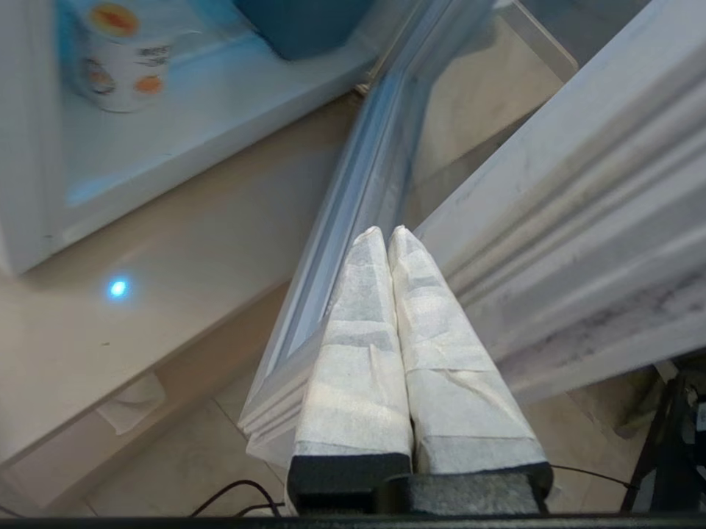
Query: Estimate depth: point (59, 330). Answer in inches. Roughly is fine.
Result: around 11 inches
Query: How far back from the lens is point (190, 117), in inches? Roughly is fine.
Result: around 13 inches
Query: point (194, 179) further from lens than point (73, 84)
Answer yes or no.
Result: yes
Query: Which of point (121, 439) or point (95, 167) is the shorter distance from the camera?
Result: point (95, 167)
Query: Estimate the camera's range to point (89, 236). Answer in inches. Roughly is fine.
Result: around 12 inches
